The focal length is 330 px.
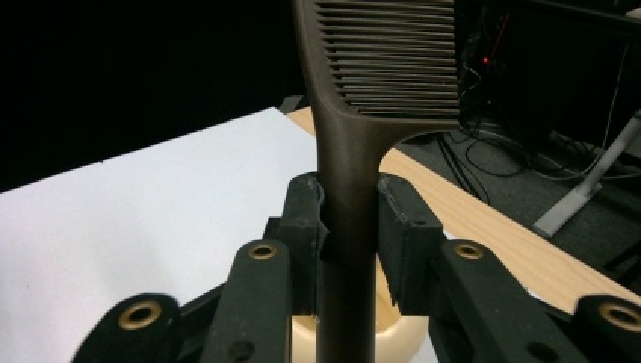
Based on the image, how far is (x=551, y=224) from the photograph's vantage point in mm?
1231

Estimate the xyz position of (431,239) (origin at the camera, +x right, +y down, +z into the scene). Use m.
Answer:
(0.025, 0.013, 0.073)

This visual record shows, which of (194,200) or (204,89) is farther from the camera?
(204,89)

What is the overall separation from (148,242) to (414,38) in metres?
0.296

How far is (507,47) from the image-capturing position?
1.538 m

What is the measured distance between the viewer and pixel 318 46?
3.79 inches

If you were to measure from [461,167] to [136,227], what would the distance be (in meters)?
1.501

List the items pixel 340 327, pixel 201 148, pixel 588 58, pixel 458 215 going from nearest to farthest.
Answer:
1. pixel 340 327
2. pixel 458 215
3. pixel 201 148
4. pixel 588 58

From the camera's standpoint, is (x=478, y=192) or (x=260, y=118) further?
(x=478, y=192)

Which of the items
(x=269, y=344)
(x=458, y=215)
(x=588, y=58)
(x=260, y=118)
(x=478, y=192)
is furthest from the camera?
(x=478, y=192)

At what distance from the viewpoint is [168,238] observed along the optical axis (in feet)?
1.016

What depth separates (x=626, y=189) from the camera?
1.460 m

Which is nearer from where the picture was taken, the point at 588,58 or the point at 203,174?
the point at 203,174

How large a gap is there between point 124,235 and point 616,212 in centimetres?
174.6

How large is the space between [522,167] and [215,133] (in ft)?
5.180

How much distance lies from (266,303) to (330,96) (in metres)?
0.061

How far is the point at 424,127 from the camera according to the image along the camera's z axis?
0.099 m

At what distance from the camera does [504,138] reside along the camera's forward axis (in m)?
1.720

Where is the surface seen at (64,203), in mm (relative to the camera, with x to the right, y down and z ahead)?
(-263, 23, 335)

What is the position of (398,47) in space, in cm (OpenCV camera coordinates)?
(2.3, -4.0, 9.8)

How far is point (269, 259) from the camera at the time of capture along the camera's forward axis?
0.221ft

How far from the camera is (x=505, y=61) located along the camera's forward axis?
1.558 m

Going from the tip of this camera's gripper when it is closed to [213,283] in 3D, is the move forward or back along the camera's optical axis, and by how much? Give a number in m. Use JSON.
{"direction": "forward", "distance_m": 0.163}

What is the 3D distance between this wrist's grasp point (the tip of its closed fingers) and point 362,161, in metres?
0.022

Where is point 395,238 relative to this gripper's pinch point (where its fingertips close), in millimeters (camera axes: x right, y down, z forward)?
(9, 7, -33)

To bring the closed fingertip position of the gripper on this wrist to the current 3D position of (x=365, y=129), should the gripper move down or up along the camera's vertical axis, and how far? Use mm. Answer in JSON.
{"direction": "up", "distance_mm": 21}

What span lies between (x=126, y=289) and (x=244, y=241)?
10.2cm
